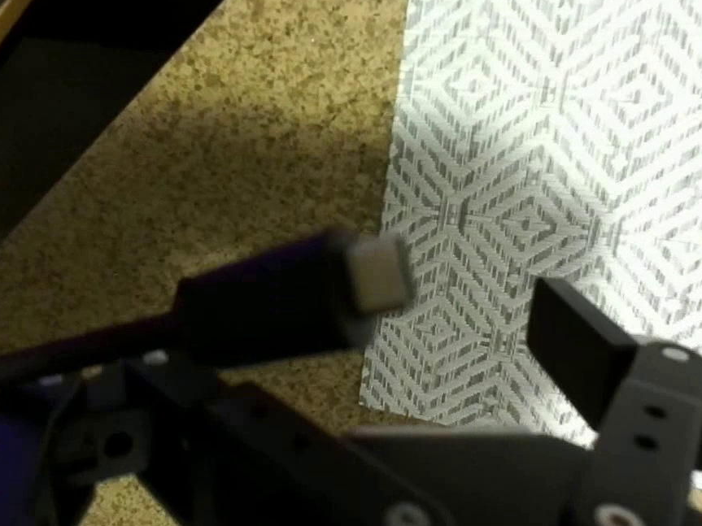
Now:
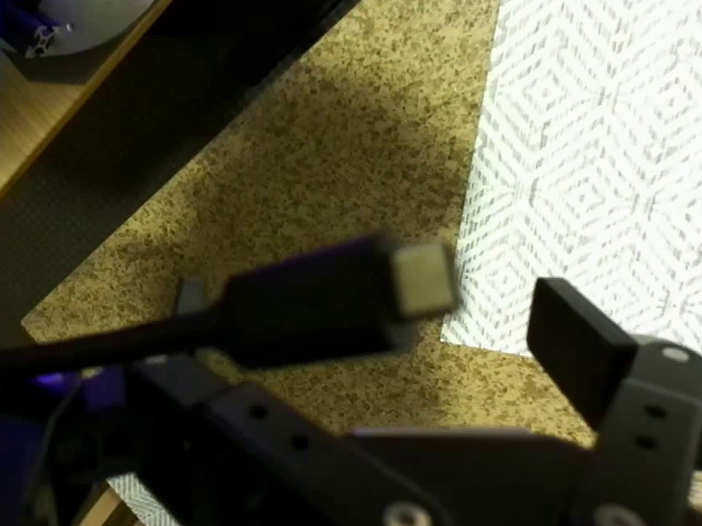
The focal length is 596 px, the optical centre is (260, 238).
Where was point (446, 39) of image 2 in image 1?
[349, 19]
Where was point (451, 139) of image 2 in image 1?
[361, 147]
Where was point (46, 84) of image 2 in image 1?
out of view
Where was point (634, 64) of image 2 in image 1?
[585, 47]
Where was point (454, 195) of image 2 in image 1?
[367, 218]
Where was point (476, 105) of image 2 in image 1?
[388, 103]
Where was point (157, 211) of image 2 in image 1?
[33, 232]
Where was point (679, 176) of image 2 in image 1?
[652, 197]
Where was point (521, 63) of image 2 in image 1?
[441, 47]
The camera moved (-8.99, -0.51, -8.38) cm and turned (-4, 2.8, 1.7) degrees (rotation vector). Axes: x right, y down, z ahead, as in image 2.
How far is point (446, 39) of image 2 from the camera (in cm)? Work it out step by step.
In image 1: (349, 19)
Lens distortion: small
Without the rotation = (349, 19) rotated by (4, -2.8, -1.7) degrees = (314, -30)
Disparity in x = 314 - 446 = -132 px
Pixels from centre = 314 - 260 = 54 px
Depth = (focal length * move right - pixels from centre * move ahead) / disparity = (596 * (-8.99) - 54 * (-8.38)) / (-132) = (-5358.04 - (-452.52)) / (-132) = -4905.52 / (-132) = 37.2 cm
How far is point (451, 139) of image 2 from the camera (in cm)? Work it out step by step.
In image 1: (361, 147)
Lens distortion: small
Without the rotation = (361, 147) rotated by (4, -2.8, -1.7) degrees = (329, 102)
Disparity in x = 329 - 451 = -122 px
Pixels from centre = 329 - 260 = 69 px
Depth = (focal length * move right - pixels from centre * move ahead) / disparity = (596 * (-8.99) - 69 * (-8.38)) / (-122) = (-5358.04 - (-578.22)) / (-122) = -4779.82 / (-122) = 39.2 cm
